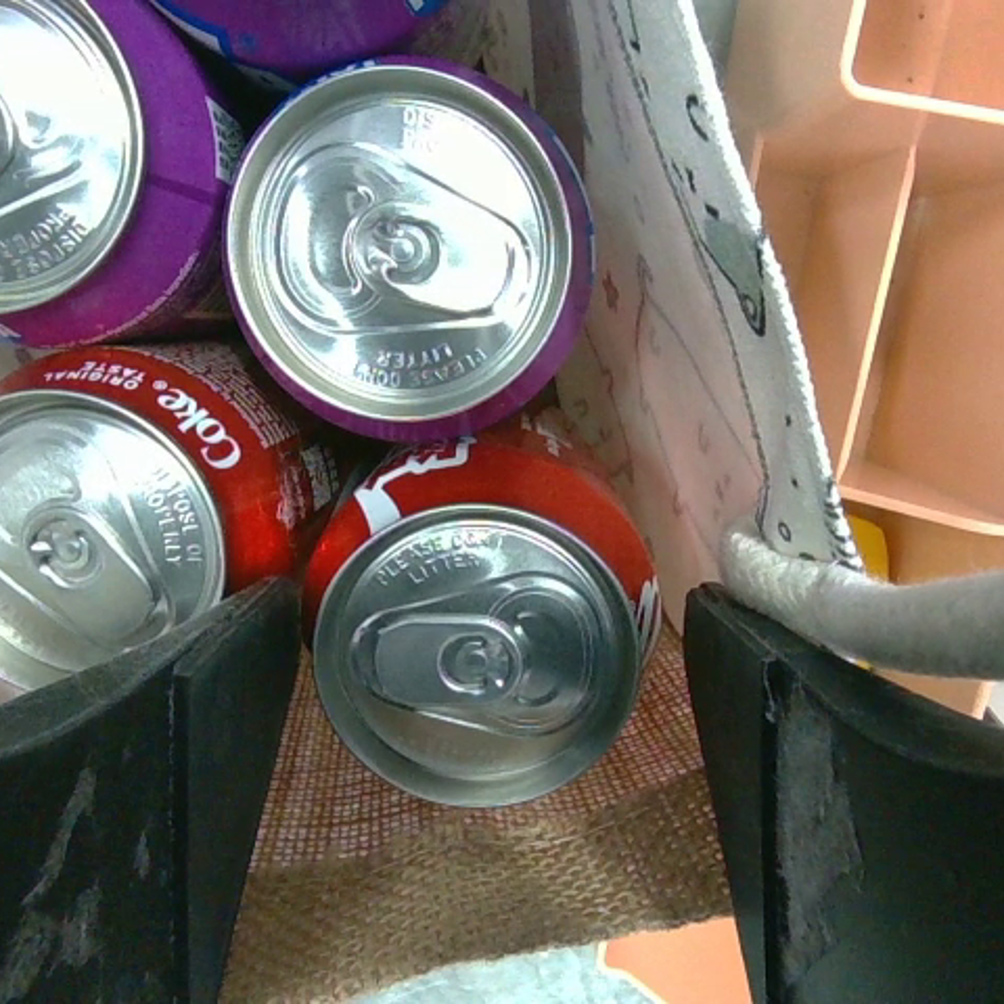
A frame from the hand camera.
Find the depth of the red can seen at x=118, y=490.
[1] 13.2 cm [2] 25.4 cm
1
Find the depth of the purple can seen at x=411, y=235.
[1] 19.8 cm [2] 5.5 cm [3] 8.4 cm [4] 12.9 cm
4
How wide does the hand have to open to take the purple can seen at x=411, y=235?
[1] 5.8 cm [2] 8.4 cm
1
